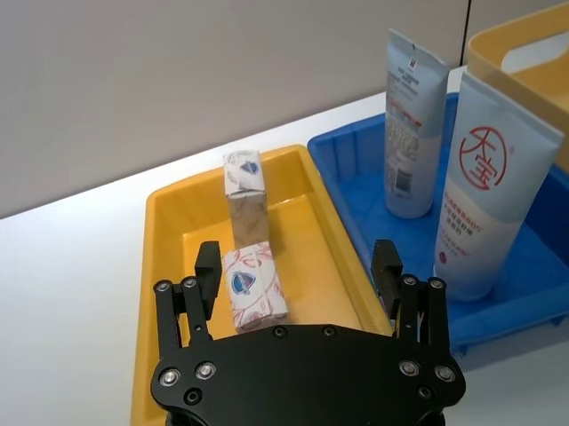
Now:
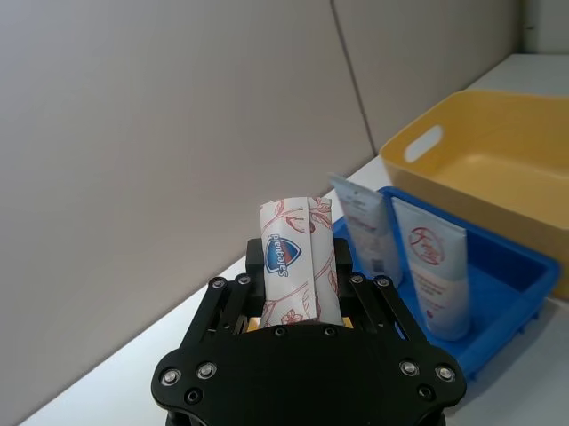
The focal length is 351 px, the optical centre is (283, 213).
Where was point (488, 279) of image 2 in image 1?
[540, 247]
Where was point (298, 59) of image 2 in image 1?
out of view
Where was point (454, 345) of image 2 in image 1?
[460, 306]
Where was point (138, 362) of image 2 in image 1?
[109, 200]
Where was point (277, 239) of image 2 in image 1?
out of view
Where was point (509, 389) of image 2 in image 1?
[507, 378]
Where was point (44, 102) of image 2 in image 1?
out of view
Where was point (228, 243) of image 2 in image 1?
[243, 106]
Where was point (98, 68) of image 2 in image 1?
out of view
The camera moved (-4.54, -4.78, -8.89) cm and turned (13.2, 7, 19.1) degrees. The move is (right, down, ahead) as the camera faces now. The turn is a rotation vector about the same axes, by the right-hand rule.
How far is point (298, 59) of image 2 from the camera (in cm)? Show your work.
Match in image 1: out of view, so can't triangulate
Depth by eye ≈ 48.2 cm
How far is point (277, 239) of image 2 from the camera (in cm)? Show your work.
Match in image 1: out of view, so can't triangulate
Depth by eye ≈ 15.6 cm
